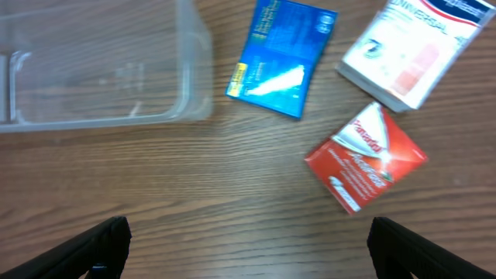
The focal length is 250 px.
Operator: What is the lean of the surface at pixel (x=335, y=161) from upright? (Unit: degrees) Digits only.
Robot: 87
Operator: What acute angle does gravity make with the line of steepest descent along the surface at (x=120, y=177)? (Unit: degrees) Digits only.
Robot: 90
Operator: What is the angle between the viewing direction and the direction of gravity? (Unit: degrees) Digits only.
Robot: 11
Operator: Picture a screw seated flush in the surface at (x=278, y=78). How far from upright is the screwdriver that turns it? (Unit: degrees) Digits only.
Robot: 3
